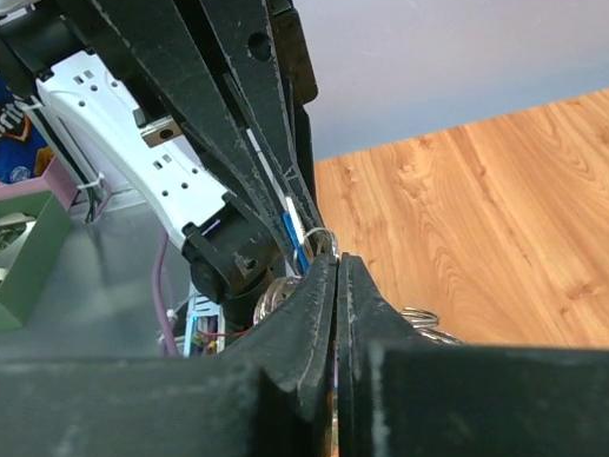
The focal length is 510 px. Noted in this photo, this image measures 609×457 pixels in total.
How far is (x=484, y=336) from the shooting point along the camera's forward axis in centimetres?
48.2

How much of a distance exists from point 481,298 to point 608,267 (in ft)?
0.439

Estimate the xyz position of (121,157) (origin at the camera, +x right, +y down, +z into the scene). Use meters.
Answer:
(-0.160, -0.063, 0.453)

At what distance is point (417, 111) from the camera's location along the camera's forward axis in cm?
76.3

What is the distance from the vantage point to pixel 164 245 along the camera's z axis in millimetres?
643

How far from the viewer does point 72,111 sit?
45.5 centimetres

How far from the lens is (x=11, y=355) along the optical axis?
0.621 metres

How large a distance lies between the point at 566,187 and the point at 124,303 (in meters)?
0.554

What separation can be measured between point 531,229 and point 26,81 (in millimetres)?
530

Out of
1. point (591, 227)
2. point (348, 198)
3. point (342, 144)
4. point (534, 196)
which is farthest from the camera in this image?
point (342, 144)

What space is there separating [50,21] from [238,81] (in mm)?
382

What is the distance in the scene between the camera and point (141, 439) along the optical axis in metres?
0.032

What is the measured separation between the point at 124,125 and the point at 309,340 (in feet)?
1.384

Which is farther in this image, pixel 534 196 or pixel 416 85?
pixel 416 85

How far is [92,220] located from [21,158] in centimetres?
13.5

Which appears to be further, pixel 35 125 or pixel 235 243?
pixel 35 125

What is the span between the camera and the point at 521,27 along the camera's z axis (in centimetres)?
68.2

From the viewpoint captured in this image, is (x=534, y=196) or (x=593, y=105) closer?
(x=534, y=196)

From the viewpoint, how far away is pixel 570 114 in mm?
679

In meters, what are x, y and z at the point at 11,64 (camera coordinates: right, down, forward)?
(-0.251, -0.142, 0.442)

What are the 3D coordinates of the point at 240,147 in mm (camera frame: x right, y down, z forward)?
(-21, -27, 170)

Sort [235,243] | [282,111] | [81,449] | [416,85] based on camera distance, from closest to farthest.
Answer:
[81,449] < [282,111] < [235,243] < [416,85]

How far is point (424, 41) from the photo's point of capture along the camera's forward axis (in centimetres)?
69.0
